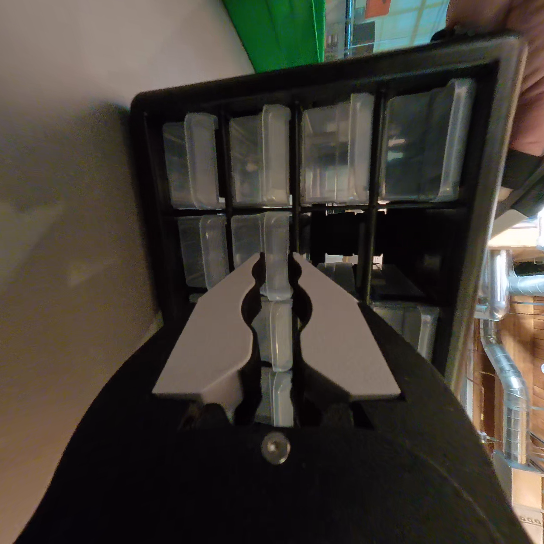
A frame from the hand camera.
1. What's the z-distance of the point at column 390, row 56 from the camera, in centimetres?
11.8cm.
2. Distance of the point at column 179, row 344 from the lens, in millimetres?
77mm.
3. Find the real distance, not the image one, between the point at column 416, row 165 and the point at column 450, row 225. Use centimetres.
3.9cm.
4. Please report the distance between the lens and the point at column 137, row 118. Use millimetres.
157mm.
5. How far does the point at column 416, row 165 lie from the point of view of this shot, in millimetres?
135mm.
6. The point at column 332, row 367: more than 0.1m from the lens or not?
No.
